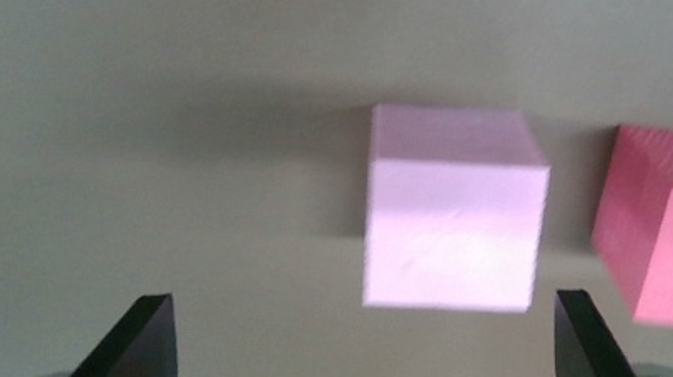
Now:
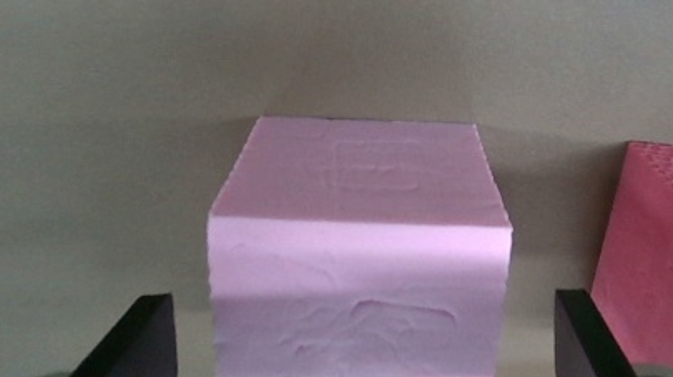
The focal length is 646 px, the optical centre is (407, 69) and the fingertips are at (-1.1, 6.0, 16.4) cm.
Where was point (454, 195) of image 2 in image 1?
[514, 149]
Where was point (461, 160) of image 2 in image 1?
[513, 132]
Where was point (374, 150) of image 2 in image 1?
[456, 126]
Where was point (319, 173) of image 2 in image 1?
[429, 137]
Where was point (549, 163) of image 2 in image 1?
[567, 139]
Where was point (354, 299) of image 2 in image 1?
[453, 212]
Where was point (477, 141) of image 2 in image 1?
[522, 121]
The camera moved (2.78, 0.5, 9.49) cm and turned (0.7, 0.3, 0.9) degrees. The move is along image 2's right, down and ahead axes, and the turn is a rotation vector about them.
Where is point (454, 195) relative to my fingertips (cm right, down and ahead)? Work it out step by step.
Same point in image 1: (514, 149)
Lens distortion: small
Without the rotation = (514, 149) rotated by (-0.7, -0.3, -0.9) degrees = (512, 155)
Parallax in x = 512 − 454 = 58 px
Pixels from centre = 512 − 407 = 105 px
Depth = (focal length × move right − pixels from centre × move ahead) / parallax = (646 × 2.78 − 105 × 9.49) / 58 = (1795.88 − 996.45) / 58 = 799.43 / 58 = 13.8 cm
Right of the camera = (x − centre x) × depth / focal length = (454 − 407) × 13.8 / 646 = 1.0 cm
Down from the camera = (y − centre y) × depth / focal length = (195 − 69) × 13.8 / 646 = 2.7 cm
From the fingertips = (right, down, depth) − fingertips = (1.0, 2.7, 13.8) − (-1.1, 6.0, 16.4) = (2.1, -3.3, -2.6) cm
Between the fingers? no
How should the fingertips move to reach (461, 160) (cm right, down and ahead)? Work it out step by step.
Same point in image 1: (513, 132)
Lens distortion: small
Without the rotation = (513, 132) rotated by (-0.7, -0.3, -0.9) degrees = (511, 138)
Parallax in x = 511 − 461 = 50 px
Pixels from centre = 511 − 407 = 104 px
Depth = (focal length × move right − pixels from centre × move ahead) / parallax = (646 × 2.78 − 104 × 9.49) / 50 = (1795.88 − 986.96) / 50 = 808.92 / 50 = 16.2 cm
Right of the camera = (x − centre x) × depth / focal length = (461 − 407) × 16.2 / 646 = 1.4 cm
Down from the camera = (y − centre y) × depth / focal length = (160 − 69) × 16.2 / 646 = 2.3 cm
From the fingertips = (right, down, depth) − fingertips = (1.4, 2.3, 16.2) − (-1.1, 6.0, 16.4) = (2.5, -3.7, -0.2) cm
Between the fingers? no
